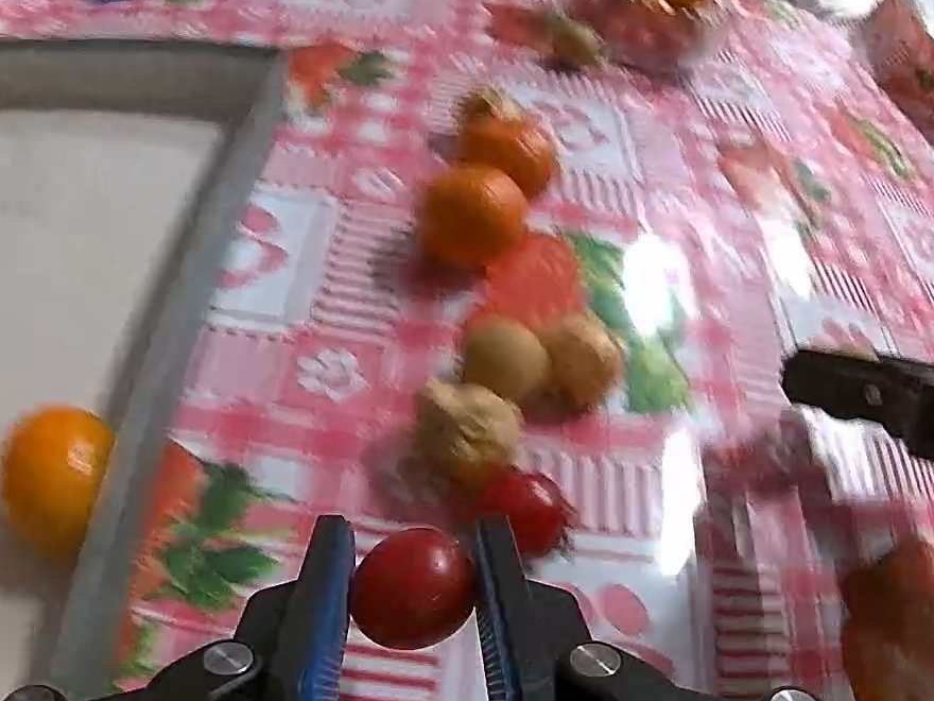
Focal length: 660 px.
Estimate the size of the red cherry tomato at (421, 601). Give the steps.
Real size ~ 2.1 cm
Edge pixels: (371, 551), (453, 632)
Apparent size = sqrt((453 - 371)**2 + (632 - 551)**2) = 115 px
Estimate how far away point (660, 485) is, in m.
0.186
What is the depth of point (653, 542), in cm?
17.4
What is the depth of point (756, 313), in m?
0.240
